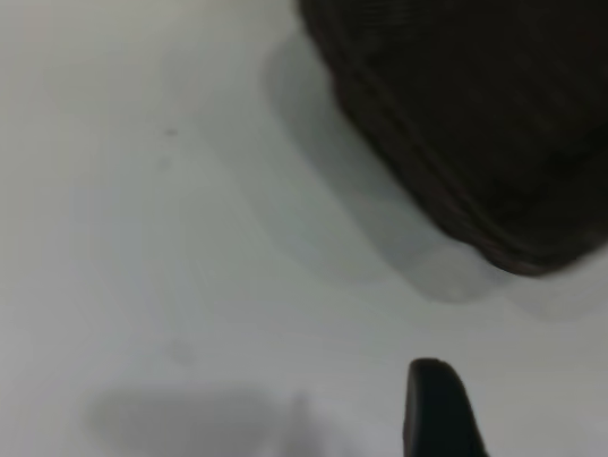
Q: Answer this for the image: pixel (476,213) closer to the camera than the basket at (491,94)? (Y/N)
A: Y
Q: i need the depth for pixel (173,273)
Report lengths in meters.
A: 0.403 m
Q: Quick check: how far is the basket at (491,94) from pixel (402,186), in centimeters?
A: 8.6 cm
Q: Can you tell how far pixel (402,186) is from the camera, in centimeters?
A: 43.3 cm
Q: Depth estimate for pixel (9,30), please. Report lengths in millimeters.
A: 436 mm
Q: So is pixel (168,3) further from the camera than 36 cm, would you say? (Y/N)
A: Y
